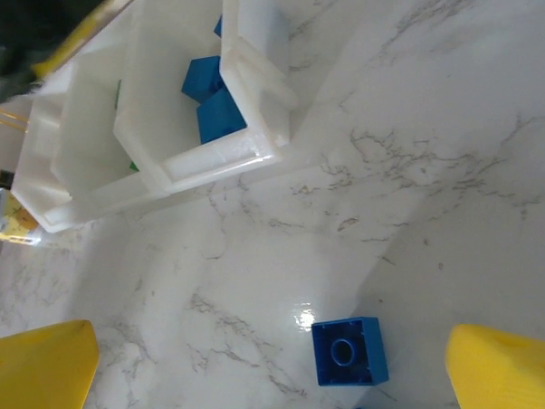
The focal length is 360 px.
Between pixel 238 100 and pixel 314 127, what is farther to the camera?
pixel 314 127

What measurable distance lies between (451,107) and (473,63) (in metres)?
0.03

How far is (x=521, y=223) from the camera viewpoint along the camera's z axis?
0.550ft

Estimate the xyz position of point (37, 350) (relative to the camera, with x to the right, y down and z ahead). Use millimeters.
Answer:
(-48, 30, 72)

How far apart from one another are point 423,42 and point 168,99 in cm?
20.5

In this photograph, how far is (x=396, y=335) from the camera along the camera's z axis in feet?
0.62

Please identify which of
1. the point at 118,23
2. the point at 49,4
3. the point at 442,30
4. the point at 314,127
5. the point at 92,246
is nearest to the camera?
the point at 49,4

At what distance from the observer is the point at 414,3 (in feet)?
0.77

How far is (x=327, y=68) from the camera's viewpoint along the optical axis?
26.7 centimetres

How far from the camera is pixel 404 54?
0.23 metres

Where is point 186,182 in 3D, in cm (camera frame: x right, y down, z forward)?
(-6.9, -1.8, 28.5)

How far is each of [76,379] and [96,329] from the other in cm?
33.4

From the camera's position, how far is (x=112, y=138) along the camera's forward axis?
0.39m

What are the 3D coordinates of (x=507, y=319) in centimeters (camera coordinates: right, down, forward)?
(10.7, 5.3, 16.2)

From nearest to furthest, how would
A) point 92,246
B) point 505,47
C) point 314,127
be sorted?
point 505,47 → point 314,127 → point 92,246

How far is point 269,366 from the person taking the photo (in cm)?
23.3

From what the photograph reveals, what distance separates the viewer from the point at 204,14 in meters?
0.33

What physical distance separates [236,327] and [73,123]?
0.27m

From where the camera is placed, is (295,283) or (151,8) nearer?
(295,283)

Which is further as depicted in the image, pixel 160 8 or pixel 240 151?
pixel 160 8

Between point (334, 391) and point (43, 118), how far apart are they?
17.84 inches

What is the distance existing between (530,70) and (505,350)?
0.553 feet

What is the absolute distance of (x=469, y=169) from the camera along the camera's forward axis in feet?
0.62
